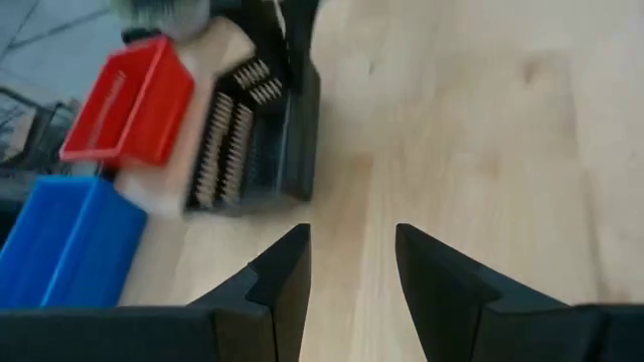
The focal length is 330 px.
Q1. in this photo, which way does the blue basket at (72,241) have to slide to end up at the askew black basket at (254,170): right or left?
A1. Right

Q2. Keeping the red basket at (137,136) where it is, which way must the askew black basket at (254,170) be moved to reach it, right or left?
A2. Left

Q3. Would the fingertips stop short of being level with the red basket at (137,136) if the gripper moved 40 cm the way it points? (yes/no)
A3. No

